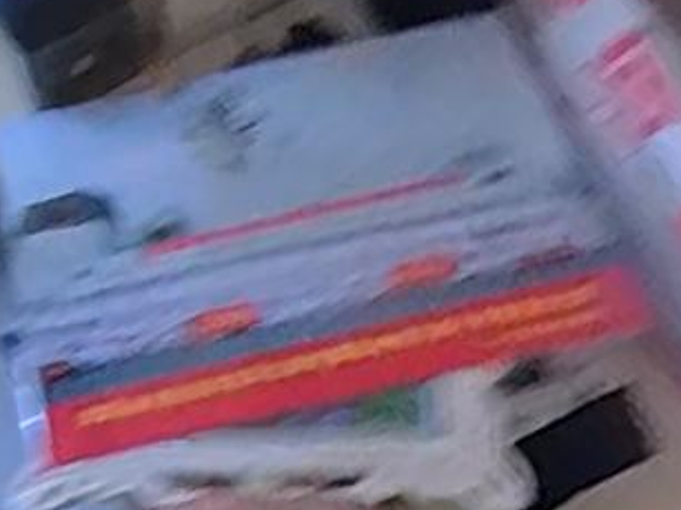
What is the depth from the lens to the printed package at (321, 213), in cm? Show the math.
Edges: (3, 341), (598, 200)
True span across the view ≈ 32.1 cm
Apparent span = √((598 − 3)² + (341 − 200)²) = 611 px
Focal length ≈ 1290 px
Distance from the camera = focal length × true span / apparent span = 1290 × 32.1 / 611 = 67.8 cm
